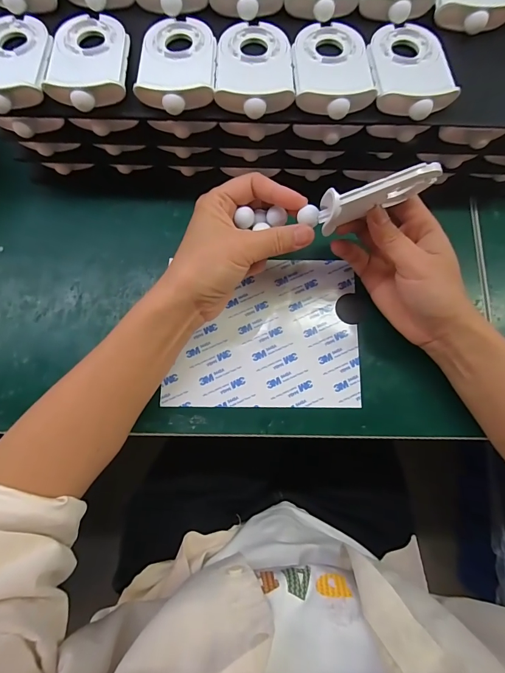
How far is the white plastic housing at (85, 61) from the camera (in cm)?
27.4
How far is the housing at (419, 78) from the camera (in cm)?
27.1
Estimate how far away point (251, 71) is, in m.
0.262
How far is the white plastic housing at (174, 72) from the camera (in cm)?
27.2
